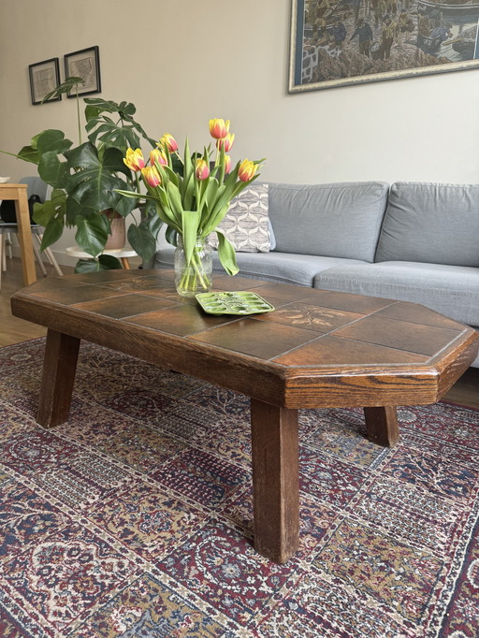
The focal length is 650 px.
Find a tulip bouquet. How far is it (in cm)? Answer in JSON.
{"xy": [194, 194], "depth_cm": 202.2}
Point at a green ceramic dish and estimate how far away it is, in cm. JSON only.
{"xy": [233, 303], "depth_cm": 190.1}
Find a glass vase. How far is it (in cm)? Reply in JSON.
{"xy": [195, 268], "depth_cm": 205.1}
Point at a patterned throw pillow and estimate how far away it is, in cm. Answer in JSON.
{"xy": [247, 221], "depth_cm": 335.2}
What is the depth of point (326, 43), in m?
3.43
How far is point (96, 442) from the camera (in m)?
2.10
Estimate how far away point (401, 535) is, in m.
1.73
